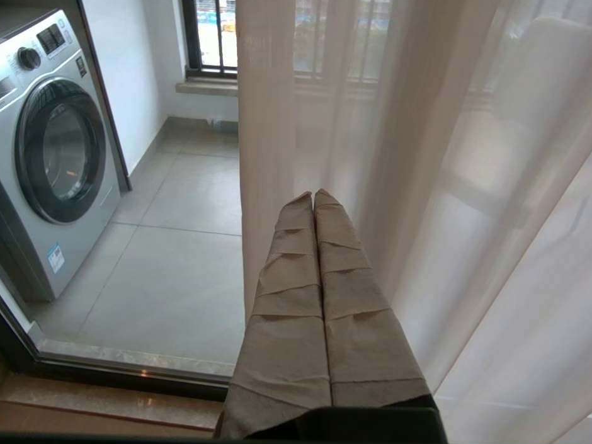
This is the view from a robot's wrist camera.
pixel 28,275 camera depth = 1.23 m
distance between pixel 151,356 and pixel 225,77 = 1.45 m
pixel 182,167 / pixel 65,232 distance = 0.69 m
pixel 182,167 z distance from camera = 1.90 m
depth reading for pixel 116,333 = 1.30 m
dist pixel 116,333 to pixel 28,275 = 0.33 m
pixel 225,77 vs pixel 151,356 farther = Pixel 225,77
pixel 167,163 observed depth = 1.92 m
